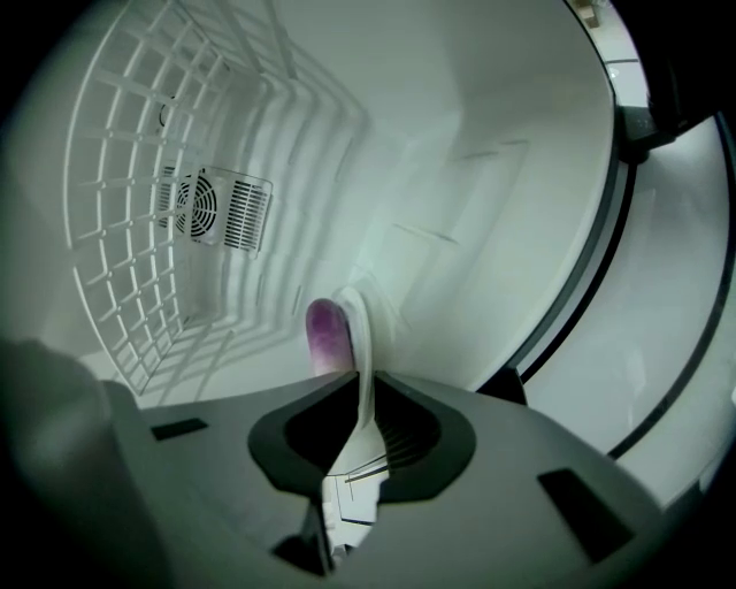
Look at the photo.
Query: Camera-to-eggplant range? If something is missing from the image, reply 'none'.
Result: 16.8 centimeters.
Query: Does the photo show a fan vent? Return a boolean.
Result: True
Query: distance from camera to the spot at pixel (224, 311)?
Result: 24.2 centimeters.
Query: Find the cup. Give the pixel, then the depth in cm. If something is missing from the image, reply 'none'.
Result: none
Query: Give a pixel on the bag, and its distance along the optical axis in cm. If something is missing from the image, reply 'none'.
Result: none
